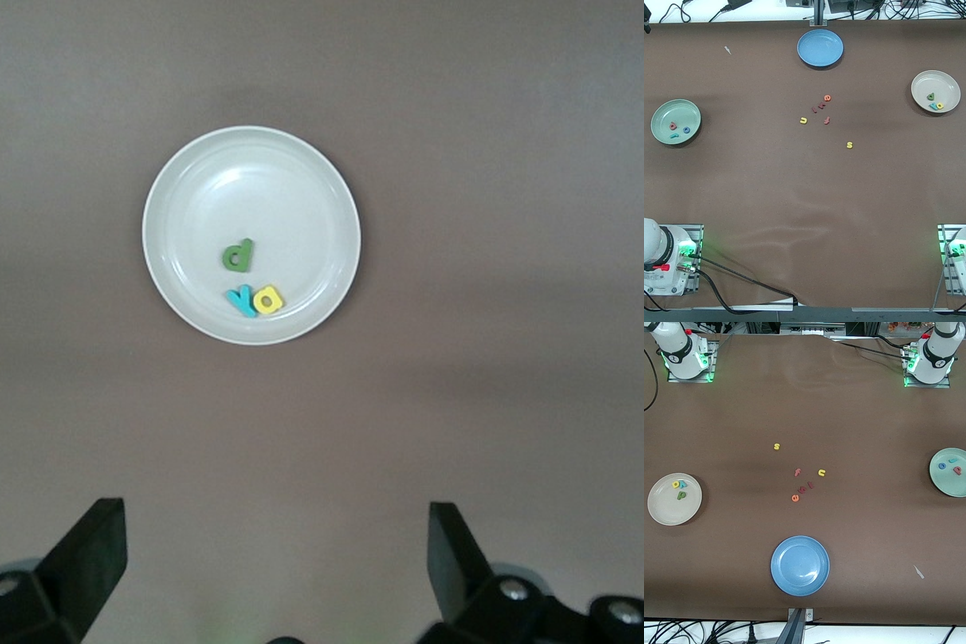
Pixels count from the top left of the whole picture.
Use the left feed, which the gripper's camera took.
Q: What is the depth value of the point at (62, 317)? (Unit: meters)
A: I'd estimate 0.520 metres.
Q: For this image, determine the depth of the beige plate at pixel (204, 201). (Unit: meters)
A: It's 0.479 metres away.
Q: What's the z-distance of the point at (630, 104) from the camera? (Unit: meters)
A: That's 0.456 metres.
